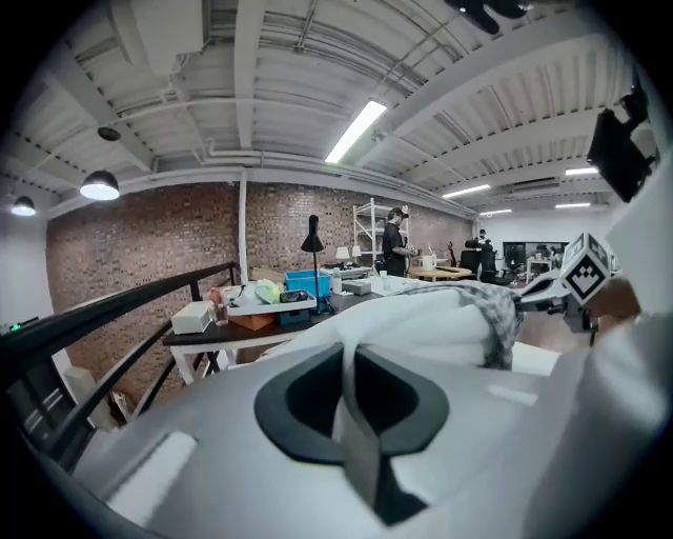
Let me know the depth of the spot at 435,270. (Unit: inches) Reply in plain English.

Looking through the camera, the spot at 435,270 is about 82.9 in away.

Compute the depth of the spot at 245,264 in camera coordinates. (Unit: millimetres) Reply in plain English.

The distance from the camera to the spot at 245,264 is 2333 mm.

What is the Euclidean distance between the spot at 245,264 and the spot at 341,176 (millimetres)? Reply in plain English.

Measured in 3D, the distance from the spot at 245,264 to the spot at 341,176 is 2513 mm.

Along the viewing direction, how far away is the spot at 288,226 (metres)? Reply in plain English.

The camera is separated from the spot at 288,226 by 2.725 m.

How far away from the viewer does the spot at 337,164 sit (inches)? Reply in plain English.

Measured from the camera, the spot at 337,164 is 97.7 in away.

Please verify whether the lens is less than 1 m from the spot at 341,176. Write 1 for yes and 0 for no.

0

